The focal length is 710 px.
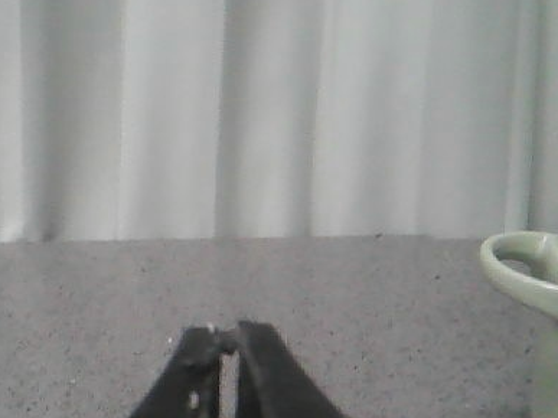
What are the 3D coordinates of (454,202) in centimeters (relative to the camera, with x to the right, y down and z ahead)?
(16.8, -0.6, 69.9)

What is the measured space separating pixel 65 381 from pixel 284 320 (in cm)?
16.7

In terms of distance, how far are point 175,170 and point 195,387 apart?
59.6 cm

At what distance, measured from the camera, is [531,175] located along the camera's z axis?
2.305 feet

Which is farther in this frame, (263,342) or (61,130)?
(61,130)

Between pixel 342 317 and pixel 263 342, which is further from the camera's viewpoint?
pixel 342 317

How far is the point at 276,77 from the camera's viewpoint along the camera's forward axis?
0.67 meters

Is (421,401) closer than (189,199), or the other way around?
(421,401)

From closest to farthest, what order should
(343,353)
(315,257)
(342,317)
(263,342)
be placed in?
(263,342) → (343,353) → (342,317) → (315,257)

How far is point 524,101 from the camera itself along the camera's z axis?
67.4 cm

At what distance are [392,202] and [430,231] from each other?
1.87 inches

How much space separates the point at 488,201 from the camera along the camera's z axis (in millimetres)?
700

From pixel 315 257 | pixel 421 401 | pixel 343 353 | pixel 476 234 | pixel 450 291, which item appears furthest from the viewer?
pixel 476 234

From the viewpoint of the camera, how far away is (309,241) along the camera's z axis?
698 millimetres

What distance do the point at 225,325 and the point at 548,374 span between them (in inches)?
10.04

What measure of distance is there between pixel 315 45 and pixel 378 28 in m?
0.06

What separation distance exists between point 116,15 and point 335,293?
12.69 inches

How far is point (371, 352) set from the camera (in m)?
0.49

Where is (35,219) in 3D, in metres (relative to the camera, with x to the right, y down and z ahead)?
(-0.242, 0.011, 0.691)

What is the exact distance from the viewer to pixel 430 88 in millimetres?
662

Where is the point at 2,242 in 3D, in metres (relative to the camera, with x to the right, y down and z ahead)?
(-0.278, 0.034, 0.698)

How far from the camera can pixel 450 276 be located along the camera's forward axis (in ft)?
2.02

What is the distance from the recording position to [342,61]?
0.66 meters
